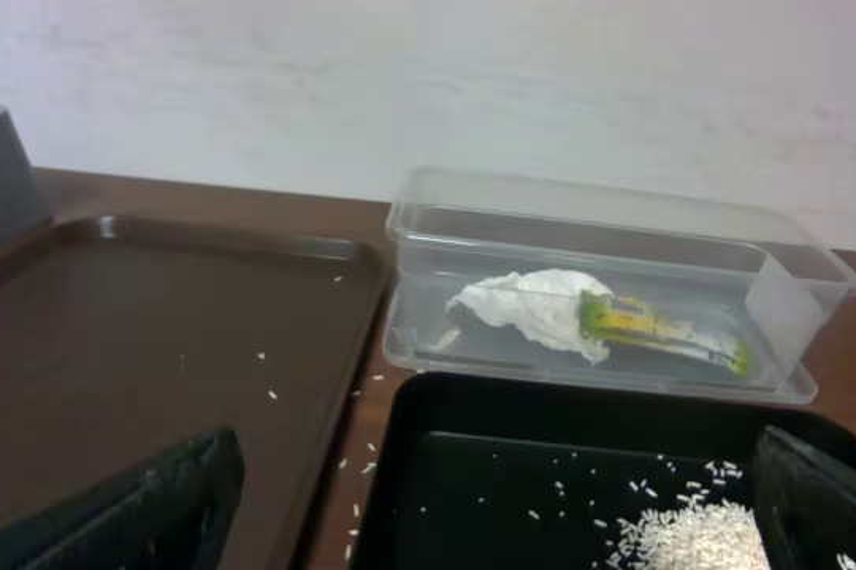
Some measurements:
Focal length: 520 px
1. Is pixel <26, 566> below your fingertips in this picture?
Yes.
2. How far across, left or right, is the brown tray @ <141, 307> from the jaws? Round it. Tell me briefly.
10 inches left to line up with the brown tray @ <141, 307>.
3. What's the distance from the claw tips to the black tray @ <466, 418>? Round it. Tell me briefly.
approx 9 inches
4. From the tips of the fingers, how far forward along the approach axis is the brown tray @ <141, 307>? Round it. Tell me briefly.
10 inches along the approach axis.
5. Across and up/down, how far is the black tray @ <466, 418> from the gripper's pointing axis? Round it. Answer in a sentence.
To center the black tray @ <466, 418> on the tool axis, the gripper moves 1 inch left and 5 inches down.
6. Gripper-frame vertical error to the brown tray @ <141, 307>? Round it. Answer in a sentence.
The up/down move of the end effector in its own frame that lines it up with the brown tray @ <141, 307> is 4 inches down.
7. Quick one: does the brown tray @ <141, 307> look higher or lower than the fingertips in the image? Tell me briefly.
The brown tray @ <141, 307> is higher in the image.
